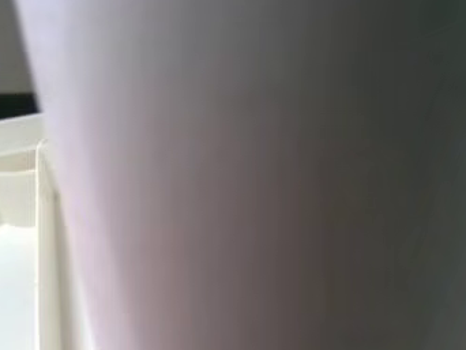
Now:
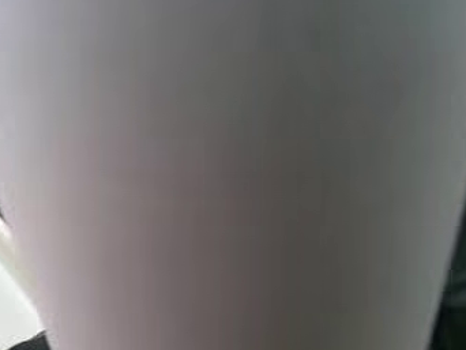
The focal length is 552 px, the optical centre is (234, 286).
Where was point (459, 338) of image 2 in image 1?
on the gripper
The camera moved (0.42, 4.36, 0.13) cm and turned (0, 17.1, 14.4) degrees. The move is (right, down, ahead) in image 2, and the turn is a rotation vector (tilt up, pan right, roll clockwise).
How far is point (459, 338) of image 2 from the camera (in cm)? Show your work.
In image 1: it moves with the camera, so can't triangulate
Depth ≈ 8.3 cm
